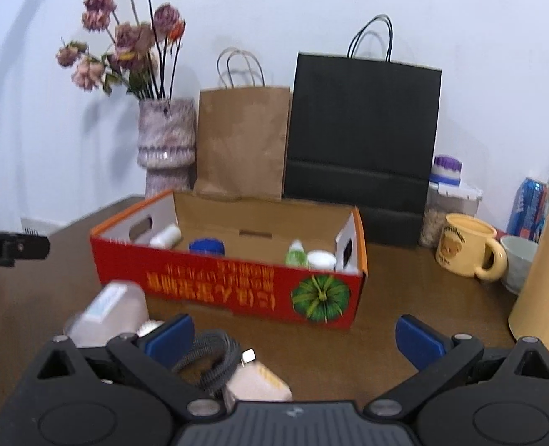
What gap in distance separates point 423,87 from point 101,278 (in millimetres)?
565

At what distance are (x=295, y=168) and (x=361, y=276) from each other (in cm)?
30.3

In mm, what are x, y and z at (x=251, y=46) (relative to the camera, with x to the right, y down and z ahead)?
(-56, -386, 599)

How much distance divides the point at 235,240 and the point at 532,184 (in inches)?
24.05

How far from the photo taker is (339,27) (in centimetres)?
53.7

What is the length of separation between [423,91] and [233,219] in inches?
15.50

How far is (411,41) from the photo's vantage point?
0.507 metres

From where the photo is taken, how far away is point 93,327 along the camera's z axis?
0.647ft

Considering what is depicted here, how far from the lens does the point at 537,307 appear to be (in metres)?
0.245

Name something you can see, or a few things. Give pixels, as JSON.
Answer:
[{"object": "clear container", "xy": [108, 312]}, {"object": "small packet", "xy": [256, 384]}, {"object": "cable", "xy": [212, 360]}]

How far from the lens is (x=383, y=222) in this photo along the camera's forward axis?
0.524 meters

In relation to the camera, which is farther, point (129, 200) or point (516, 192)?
point (129, 200)

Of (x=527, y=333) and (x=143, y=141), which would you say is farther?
(x=143, y=141)

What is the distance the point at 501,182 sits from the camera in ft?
1.768

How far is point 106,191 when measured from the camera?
2.743ft

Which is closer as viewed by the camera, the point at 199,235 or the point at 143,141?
the point at 199,235

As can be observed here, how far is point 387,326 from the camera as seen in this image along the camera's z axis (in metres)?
0.317

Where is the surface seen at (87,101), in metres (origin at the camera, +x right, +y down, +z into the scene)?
(-0.565, -0.372, 0.758)
